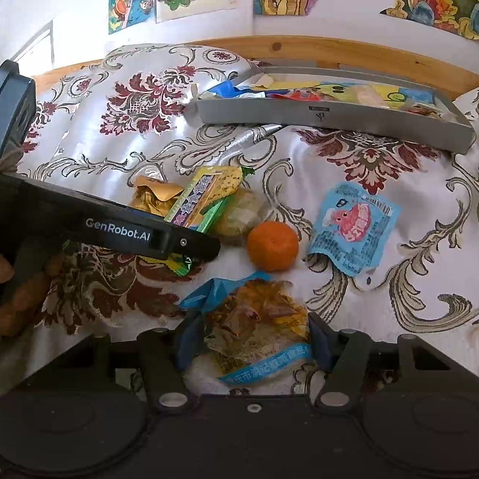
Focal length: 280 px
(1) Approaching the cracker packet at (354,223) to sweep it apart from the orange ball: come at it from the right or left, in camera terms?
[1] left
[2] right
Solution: 1
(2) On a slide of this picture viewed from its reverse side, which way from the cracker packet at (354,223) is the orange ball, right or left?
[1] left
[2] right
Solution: 2
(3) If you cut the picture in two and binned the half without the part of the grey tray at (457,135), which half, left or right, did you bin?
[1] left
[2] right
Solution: 1
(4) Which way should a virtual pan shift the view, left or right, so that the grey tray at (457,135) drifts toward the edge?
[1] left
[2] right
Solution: 1
